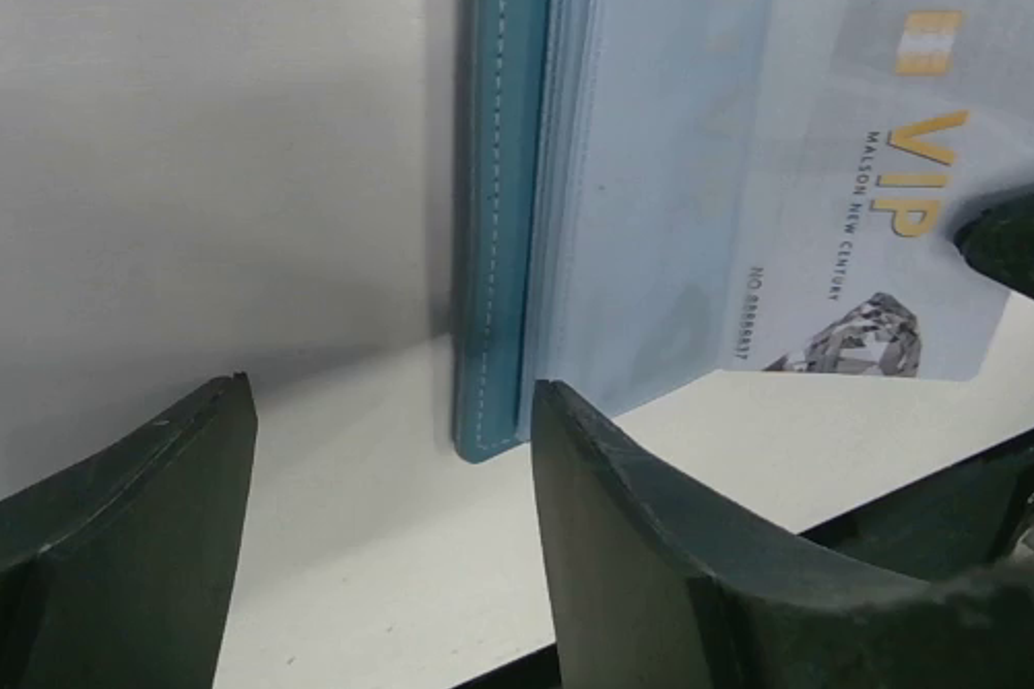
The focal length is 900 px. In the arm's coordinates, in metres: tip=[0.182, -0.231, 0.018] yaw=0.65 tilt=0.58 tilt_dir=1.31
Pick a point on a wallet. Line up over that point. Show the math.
Wallet: pixel (587, 252)
Spot straight below the gripper: (361, 352)
Error right in the picture ≈ 0.039 m
Error up in the picture ≈ 0.015 m
Picture right, in the arm's axes = (cos(yaw), sin(yaw)) = (cos(0.65), sin(0.65)) = (0.796, 0.605)
Picture up, in the arm's axes = (-sin(yaw), cos(yaw)) = (-0.605, 0.796)
Move = error right × picture right + error up × picture up = 0.039 × (0.796, 0.605) + 0.015 × (-0.605, 0.796) = (0.022, 0.036) m
Goal = tip + move = (0.182, -0.231) + (0.022, 0.036) = (0.204, -0.195) m
Length of the move = √(0.022² + 0.036²) = 0.042 m
Lined up to begin with (within 0.02 m)? 0.042 ≥ 0.02, so no
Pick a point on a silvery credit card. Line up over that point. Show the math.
Silvery credit card: pixel (927, 77)
Spot straight below the gripper: (361, 352)
Error right in the picture ≈ 0.102 m
Error up in the picture ≈ 0.042 m
Picture right, in the arm's axes = (cos(yaw), sin(yaw)) = (cos(0.65), sin(0.65)) = (0.796, 0.605)
Picture up, in the arm's axes = (-sin(yaw), cos(yaw)) = (-0.605, 0.796)
Move = error right × picture right + error up × picture up = 0.102 × (0.796, 0.605) + 0.042 × (-0.605, 0.796) = (0.056, 0.095) m
Goal = tip + move = (0.182, -0.231) + (0.056, 0.095) = (0.238, -0.136) m
Length of the move = √(0.056² + 0.095²) = 0.110 m
Lined up to begin with (within 0.02 m)? 0.110 ≥ 0.02, so no
